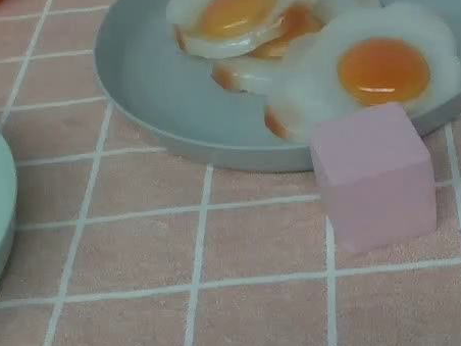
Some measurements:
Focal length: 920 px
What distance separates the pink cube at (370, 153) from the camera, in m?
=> 0.30
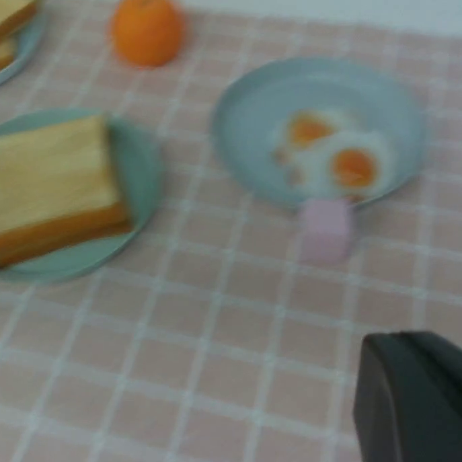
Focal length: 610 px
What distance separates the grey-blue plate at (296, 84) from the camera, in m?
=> 0.59
